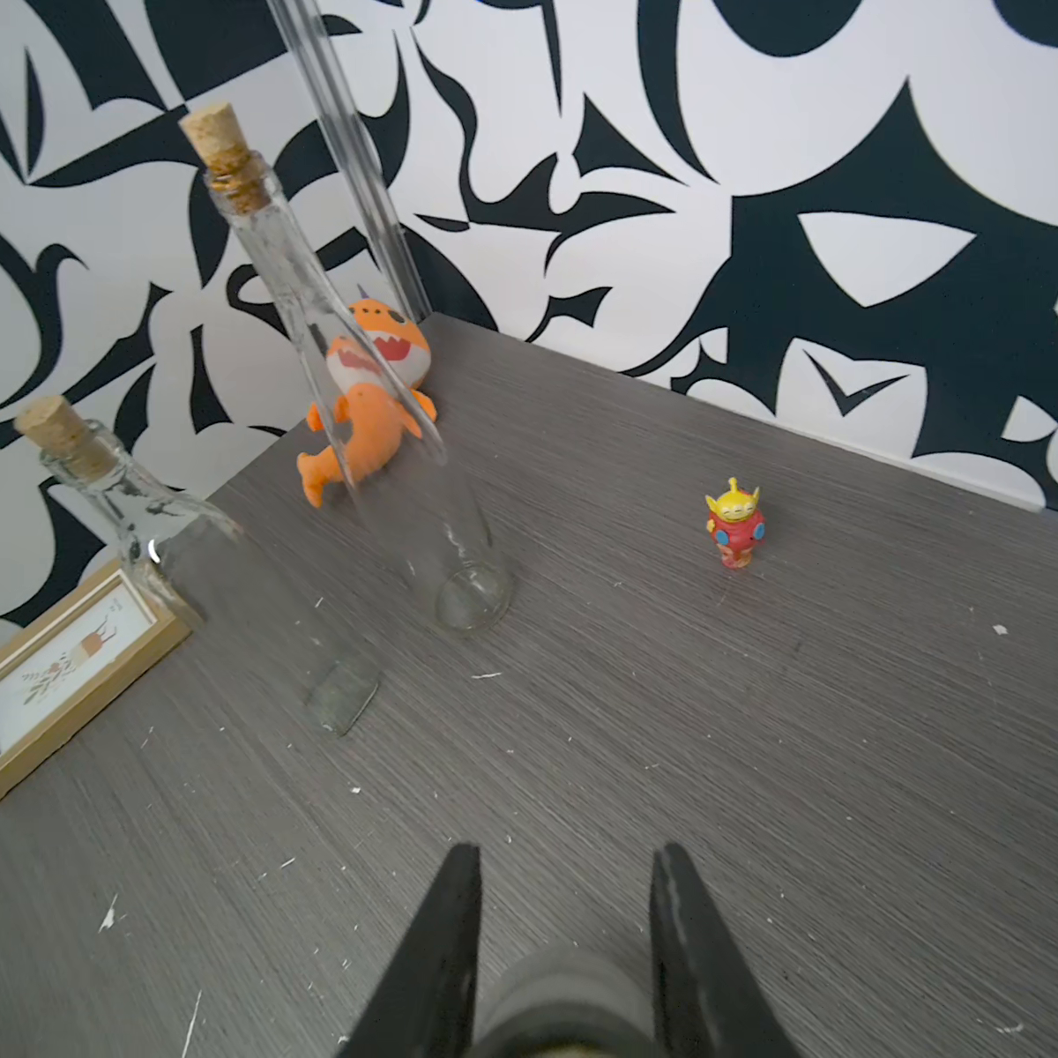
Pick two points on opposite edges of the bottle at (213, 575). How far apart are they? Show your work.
True span ≈ 27.7 cm
Edges: (21, 412), (366, 706)
Apparent span = √((366 - 21)² + (706 - 412)²) = 453 px
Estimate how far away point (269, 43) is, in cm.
61.2
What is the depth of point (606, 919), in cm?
33.8
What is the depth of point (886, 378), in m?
0.465
